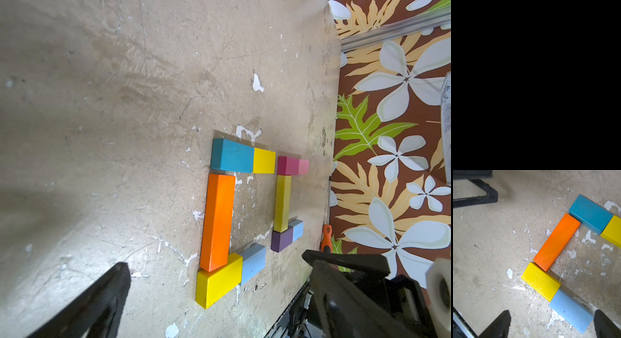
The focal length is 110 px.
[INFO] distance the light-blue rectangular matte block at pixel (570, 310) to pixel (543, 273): 0.065m.
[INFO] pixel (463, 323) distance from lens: 0.228m.
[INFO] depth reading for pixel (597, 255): 0.157m.
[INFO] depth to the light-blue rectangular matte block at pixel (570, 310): 0.150m.
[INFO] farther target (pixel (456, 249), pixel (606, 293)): Pixel (456, 249).
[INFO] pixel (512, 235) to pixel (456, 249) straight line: 0.135m.
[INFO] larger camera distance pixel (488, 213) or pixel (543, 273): Pixel (488, 213).
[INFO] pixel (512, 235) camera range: 0.210m.
